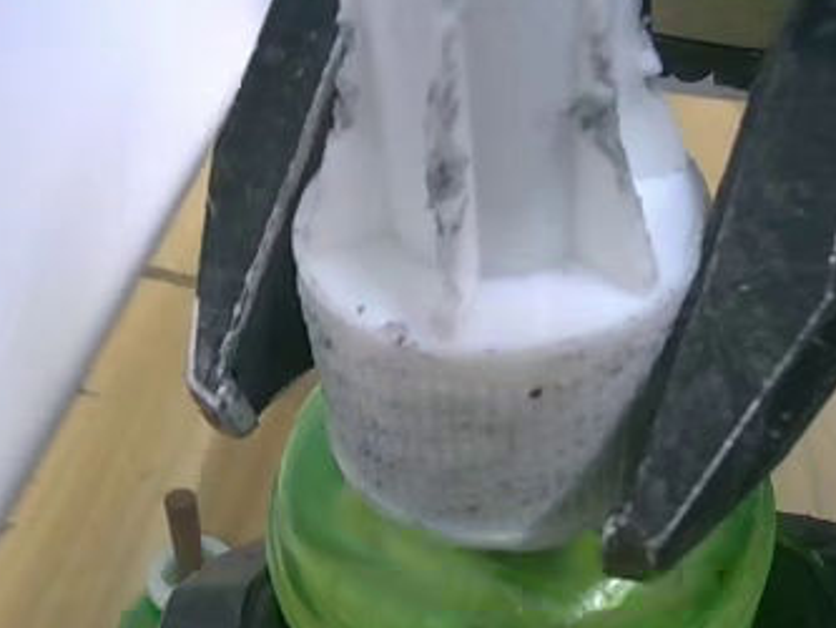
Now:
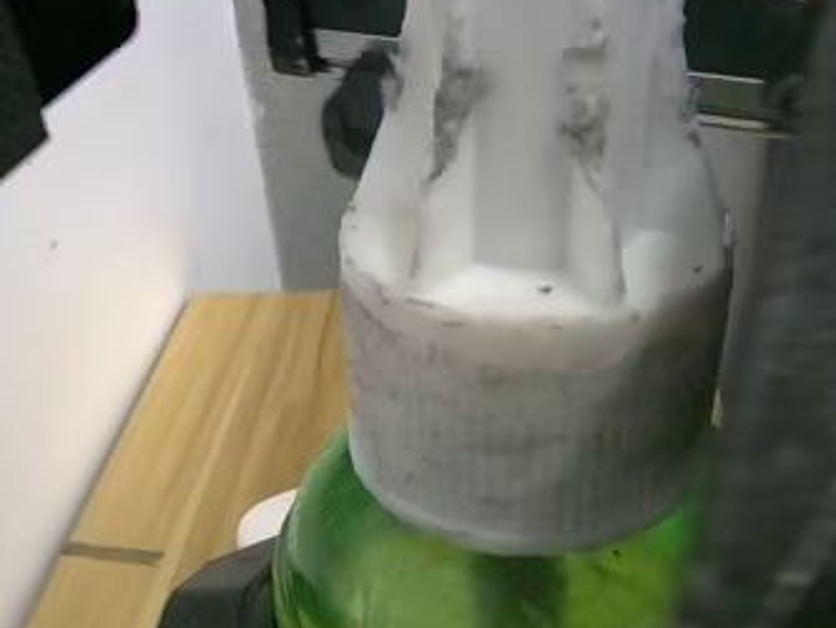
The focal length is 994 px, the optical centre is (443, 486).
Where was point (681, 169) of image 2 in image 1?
moved
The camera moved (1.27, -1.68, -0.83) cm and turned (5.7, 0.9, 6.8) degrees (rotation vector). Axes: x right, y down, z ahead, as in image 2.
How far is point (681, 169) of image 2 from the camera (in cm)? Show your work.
Same point in image 1: it moved, so can't triangulate
Depth by eye ≈ 5.5 cm
